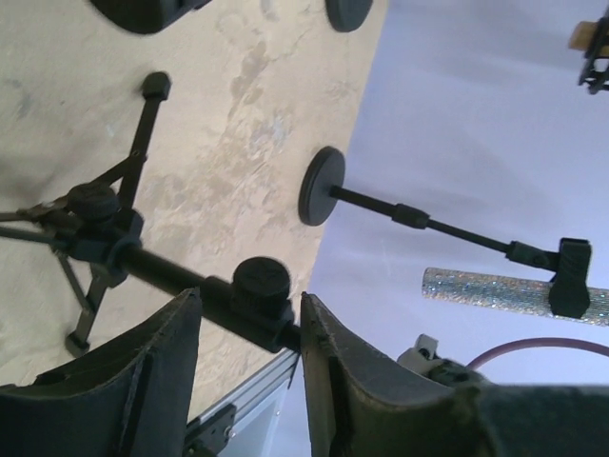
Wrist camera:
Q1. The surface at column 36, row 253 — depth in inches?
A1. Estimated at 8.9 inches.

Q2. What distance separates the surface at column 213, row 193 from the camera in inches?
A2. Looks like 14.2 inches.

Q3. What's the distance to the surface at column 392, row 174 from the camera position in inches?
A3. Depth: 24.4 inches.

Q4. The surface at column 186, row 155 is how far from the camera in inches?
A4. I'd estimate 12.3 inches.

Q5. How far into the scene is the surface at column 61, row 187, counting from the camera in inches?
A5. 8.9 inches or so.

